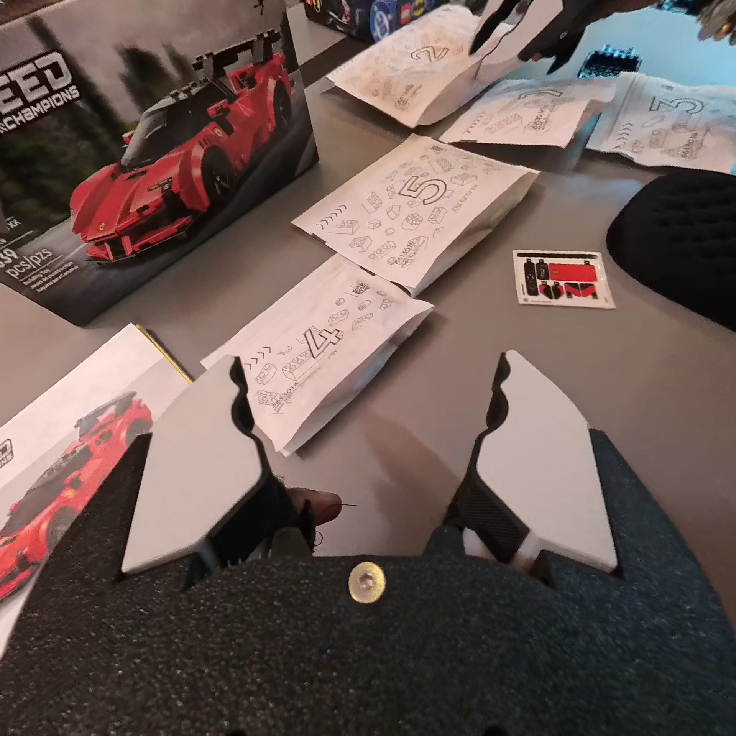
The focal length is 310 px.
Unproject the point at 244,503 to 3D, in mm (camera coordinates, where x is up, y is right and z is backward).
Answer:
(-29, -26, -66)

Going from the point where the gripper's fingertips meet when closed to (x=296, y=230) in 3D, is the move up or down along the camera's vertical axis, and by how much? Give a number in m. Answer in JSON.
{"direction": "up", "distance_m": 0.114}

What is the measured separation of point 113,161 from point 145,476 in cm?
23.2

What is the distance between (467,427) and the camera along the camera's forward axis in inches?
7.57

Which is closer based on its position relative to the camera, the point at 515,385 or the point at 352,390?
the point at 515,385

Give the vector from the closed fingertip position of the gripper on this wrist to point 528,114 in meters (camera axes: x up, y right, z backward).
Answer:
(0.212, 0.139, -0.124)

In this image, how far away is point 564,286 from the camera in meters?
0.230

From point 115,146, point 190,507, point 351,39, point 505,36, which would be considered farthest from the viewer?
point 351,39

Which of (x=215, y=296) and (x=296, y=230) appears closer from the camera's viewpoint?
(x=215, y=296)

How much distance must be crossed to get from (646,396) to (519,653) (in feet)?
0.705

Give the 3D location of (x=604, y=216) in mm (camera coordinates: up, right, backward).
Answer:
(126, 196, -256)

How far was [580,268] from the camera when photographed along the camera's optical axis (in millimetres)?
236

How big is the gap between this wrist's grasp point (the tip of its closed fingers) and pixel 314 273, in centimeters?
13.4

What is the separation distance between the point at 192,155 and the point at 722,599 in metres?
0.412

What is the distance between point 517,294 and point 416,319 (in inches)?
3.30

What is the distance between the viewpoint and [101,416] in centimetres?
21.0

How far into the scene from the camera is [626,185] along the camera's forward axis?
0.268 m

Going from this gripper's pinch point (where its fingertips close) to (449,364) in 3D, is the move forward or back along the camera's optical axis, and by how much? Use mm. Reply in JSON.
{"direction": "forward", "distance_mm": 67}

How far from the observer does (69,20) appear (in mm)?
157

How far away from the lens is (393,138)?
1.055ft

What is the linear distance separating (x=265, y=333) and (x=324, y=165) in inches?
7.76

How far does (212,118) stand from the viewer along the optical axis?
0.224 metres

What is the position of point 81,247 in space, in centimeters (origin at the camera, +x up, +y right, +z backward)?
(8.4, -19.9, -21.4)

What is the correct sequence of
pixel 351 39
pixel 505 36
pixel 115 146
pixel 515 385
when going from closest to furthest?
pixel 515 385, pixel 115 146, pixel 505 36, pixel 351 39

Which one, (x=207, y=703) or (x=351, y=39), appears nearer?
(x=207, y=703)

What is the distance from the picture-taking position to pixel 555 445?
0.258ft

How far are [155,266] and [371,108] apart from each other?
0.289m
